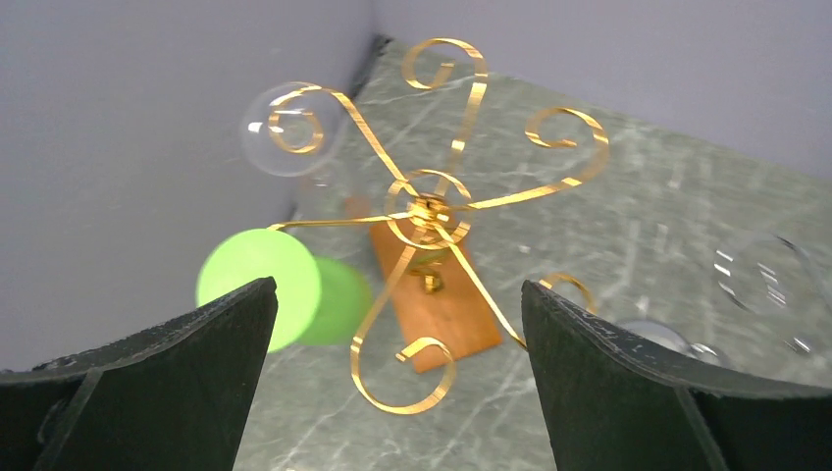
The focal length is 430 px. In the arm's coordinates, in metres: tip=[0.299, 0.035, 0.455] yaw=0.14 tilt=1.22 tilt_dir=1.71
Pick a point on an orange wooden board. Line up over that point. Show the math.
Orange wooden board: at (445, 314)
Where the gripper would land: (406, 357)
Offset right in the picture ≈ 0.052 m
Offset up in the picture ≈ 0.055 m
Picture right, in the arm's axes = (cos(yaw), sin(yaw)) = (cos(0.14), sin(0.14)) = (0.990, 0.140)
Picture up, in the arm's axes = (-sin(yaw), cos(yaw)) = (-0.140, 0.990)
Move = offset right * picture right + offset up * picture up = 0.052 * (0.990, 0.140) + 0.055 * (-0.140, 0.990) = (0.044, 0.062) m
New position = tip + move = (0.299, 0.035) + (0.044, 0.062) = (0.343, 0.097) m
Length of the move = sqrt(0.044^2 + 0.062^2) = 0.076 m
Already lined up (within 0.02 m)? 0.076 >= 0.02, so no
